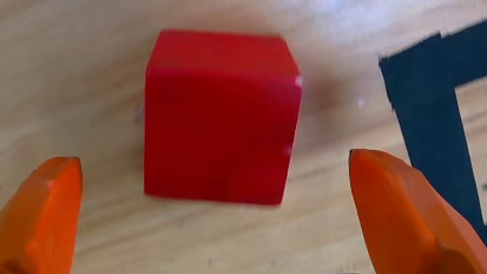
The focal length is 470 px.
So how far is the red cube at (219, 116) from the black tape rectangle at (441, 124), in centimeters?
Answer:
9.1 cm
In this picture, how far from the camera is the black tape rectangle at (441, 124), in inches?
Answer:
6.4 in
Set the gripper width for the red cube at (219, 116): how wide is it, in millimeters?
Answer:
40 mm
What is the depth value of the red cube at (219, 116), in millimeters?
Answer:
121 mm
